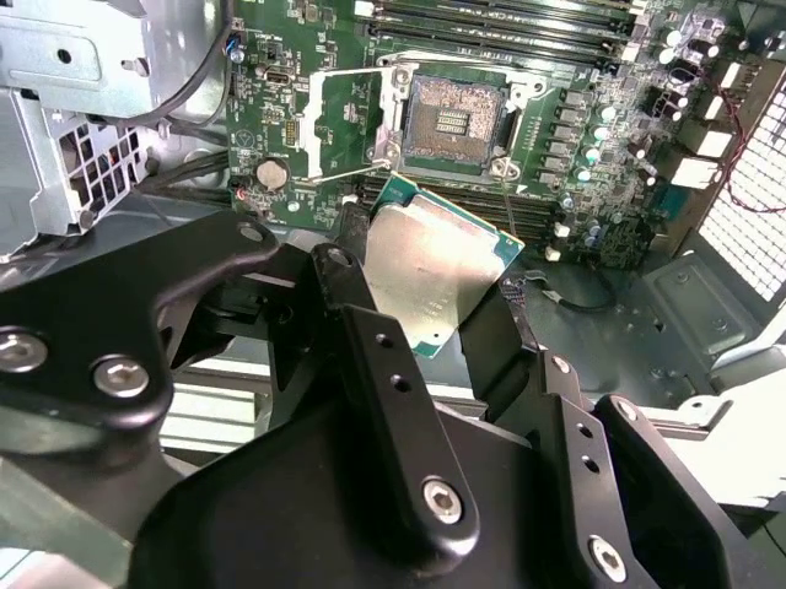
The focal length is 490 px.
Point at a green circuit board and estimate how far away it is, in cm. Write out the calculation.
Position in the image: (509, 107)
Edges: (230, 133), (676, 133)
Span in pixels = 676 - 230 = 446 px
Physical span: about 28.7 cm
Distance = focal length * physical span / span in pixels = 490 * 28.7 / 446 = 31.5 cm
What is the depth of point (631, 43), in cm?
27.0
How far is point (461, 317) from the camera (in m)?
0.16
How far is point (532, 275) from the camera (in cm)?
34.8
